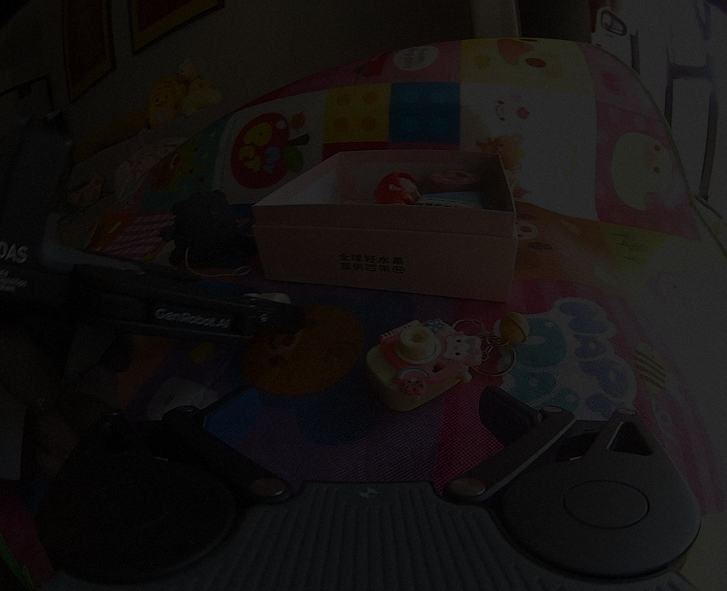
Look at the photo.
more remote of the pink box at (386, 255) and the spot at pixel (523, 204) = spot at pixel (523, 204)
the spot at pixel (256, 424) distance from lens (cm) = 17.2
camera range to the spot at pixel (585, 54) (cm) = 33.1
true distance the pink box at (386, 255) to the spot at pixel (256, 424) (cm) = 14.2
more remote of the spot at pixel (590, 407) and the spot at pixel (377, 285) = spot at pixel (377, 285)
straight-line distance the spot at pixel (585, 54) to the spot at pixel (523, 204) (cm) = 30.1
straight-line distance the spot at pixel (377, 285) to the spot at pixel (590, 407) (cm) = 17.1
